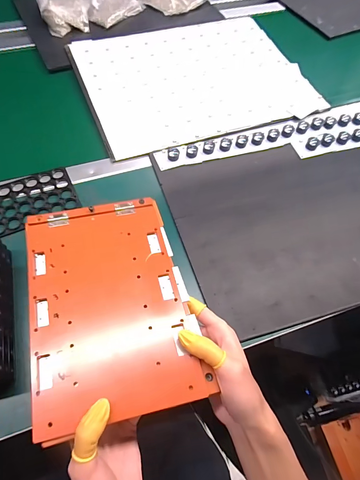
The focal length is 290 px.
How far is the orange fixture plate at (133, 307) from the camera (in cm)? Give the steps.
Endpoints: (59, 212), (124, 421)
Physical size ≈ 24.0 cm
Apparent size = √((124 - 59)² + (421 - 212)²) = 219 px
Depth = focal length × physical size / apparent size = 290 × 24.0 / 219 = 31.8 cm
